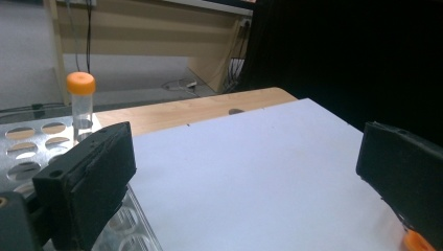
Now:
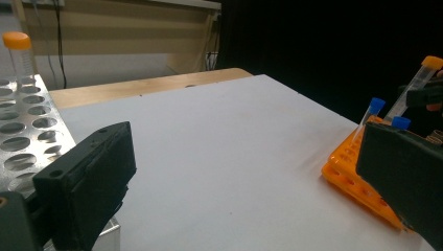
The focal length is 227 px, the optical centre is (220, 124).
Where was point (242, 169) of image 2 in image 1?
[313, 234]
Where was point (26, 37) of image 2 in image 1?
[92, 79]
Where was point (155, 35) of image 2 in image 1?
[181, 38]
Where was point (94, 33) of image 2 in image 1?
[122, 34]
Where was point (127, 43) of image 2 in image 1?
[153, 45]
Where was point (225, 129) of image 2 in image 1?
[283, 173]
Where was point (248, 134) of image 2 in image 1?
[308, 181]
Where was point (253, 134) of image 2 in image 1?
[313, 181]
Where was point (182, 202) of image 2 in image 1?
out of view
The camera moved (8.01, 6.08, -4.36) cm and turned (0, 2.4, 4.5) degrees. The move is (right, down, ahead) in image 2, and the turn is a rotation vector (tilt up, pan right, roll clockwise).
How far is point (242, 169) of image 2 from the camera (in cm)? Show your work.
In image 1: (313, 234)
Lens distortion: small
With the camera's turn undone = (313, 234) rotated by (0, -2.4, -4.5) degrees = (310, 225)
Disparity in x = 310 - 242 = 68 px
Pixels from centre = 310 - 220 = 90 px
Depth = (focal length * move right - pixels from centre * move ahead) / disparity = (227 * 8.01 - 90 * (-4.36)) / 68 = (1818.27 - (-392.4)) / 68 = 2210.67 / 68 = 32.5 cm
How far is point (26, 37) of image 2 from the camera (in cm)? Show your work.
In image 1: (92, 79)
Lens distortion: small
With the camera's turn undone = (92, 79) rotated by (0, -2.4, -4.5) degrees = (76, 89)
Disparity in y = 89 - 37 = 52 px
Pixels from centre = 89 - 124 = -35 px
Depth = (focal length * move down - pixels from centre * move ahead) / disparity = (227 * 6.08 - (-35) * (-4.36)) / 52 = (1380.16 - 152.6) / 52 = 1227.56 / 52 = 23.6 cm
